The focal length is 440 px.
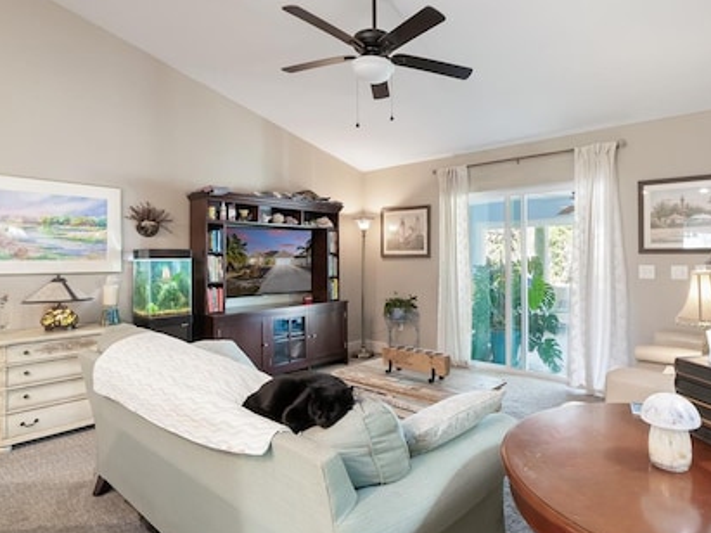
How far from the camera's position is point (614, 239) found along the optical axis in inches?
149

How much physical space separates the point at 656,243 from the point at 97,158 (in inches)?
195

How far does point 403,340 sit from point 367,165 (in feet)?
7.81

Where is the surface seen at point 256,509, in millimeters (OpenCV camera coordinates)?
(-277, 710, 1331)

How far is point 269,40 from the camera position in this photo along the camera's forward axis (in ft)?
11.8

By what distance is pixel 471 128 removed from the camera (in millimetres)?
4400

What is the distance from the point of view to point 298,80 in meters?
4.09

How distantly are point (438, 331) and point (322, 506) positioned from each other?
13.7 ft

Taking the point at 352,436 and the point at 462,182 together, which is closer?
the point at 352,436

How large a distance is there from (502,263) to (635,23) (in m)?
2.66

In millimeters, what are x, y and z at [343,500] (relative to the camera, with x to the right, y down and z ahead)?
(-22, 589, 1122)

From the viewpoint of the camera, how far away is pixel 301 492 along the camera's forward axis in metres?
1.16

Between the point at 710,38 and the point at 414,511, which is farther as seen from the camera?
the point at 710,38

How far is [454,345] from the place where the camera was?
4989 millimetres

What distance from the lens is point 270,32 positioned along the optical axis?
348cm

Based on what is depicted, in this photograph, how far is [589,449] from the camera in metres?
1.11

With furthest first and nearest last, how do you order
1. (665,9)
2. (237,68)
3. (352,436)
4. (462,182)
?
(462,182)
(237,68)
(665,9)
(352,436)

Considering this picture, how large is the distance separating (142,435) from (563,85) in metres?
3.73

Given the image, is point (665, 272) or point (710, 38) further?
point (665, 272)

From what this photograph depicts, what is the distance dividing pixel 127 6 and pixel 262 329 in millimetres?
3017

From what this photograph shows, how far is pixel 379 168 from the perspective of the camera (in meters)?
5.88

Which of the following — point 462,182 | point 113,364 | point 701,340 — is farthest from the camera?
point 462,182

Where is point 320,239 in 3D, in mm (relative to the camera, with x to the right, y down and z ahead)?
(-386, -340, 5442)
